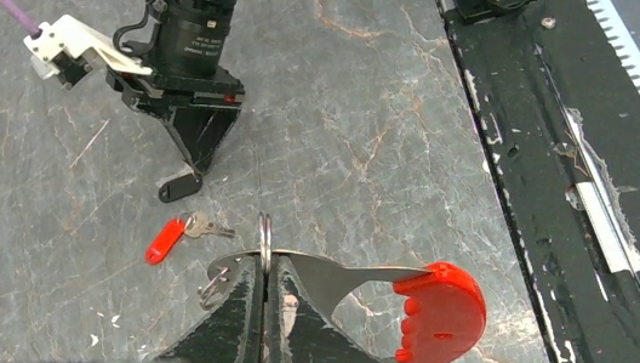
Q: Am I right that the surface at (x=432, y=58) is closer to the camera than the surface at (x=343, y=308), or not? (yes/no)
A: no
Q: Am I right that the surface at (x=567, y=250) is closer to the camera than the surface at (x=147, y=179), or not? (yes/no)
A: yes
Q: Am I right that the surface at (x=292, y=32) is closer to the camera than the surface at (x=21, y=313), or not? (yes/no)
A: no
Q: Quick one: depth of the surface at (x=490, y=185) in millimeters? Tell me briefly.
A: About 413mm from the camera.
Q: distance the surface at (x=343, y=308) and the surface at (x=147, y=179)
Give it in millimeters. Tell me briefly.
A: approx 246mm
